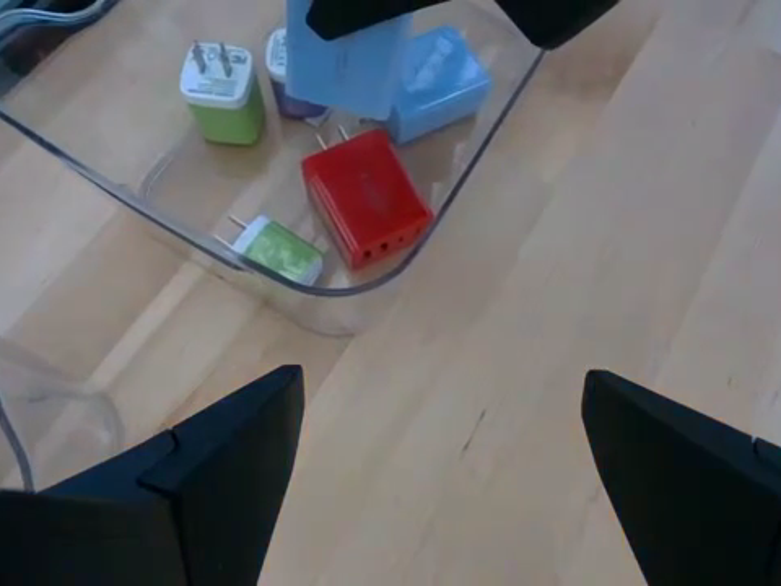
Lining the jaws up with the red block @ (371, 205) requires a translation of 2 cm left and 1 cm up.
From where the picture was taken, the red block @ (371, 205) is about 26 cm away.
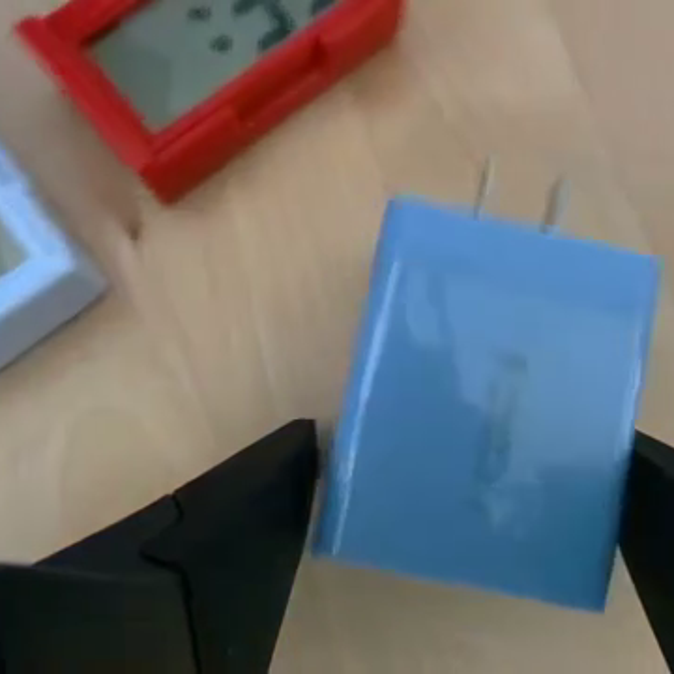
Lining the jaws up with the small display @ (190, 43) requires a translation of 5 cm left and 7 cm up.
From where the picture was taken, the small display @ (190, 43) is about 11 cm away.
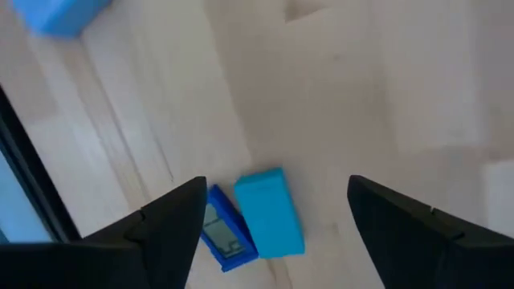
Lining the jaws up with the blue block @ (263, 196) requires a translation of 1 cm left and 4 cm down.
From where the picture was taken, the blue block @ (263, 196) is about 18 cm away.
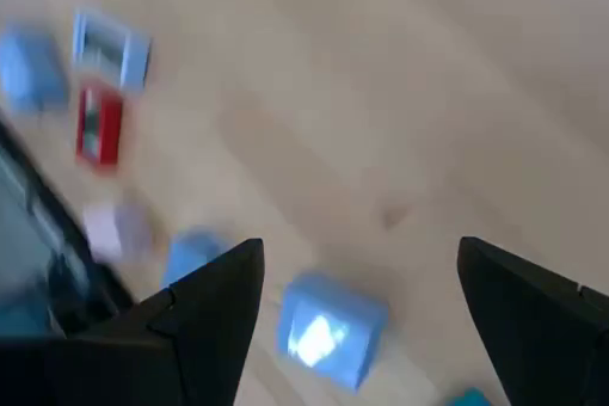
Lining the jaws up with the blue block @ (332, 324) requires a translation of 1 cm left and 9 cm down.
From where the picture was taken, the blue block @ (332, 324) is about 21 cm away.
